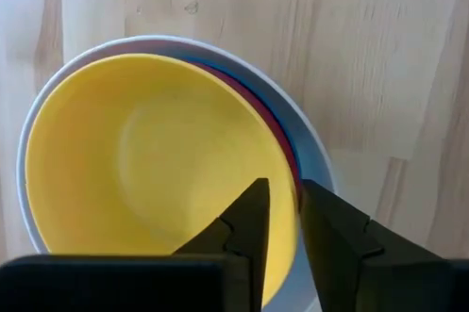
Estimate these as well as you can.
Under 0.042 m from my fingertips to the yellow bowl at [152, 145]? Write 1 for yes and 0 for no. 0
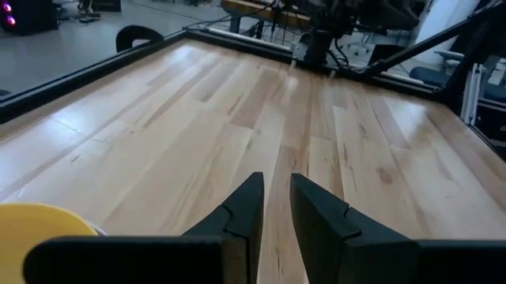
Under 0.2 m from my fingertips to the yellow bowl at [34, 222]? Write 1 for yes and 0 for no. 1
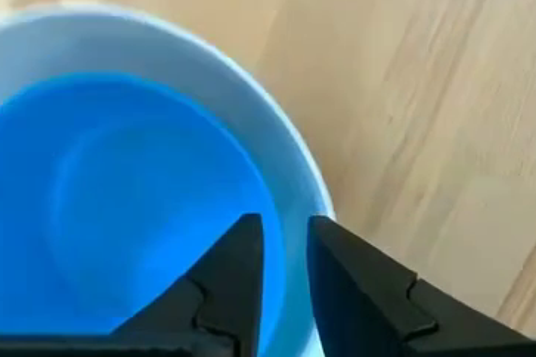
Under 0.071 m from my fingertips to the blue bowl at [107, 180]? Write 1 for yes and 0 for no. 0
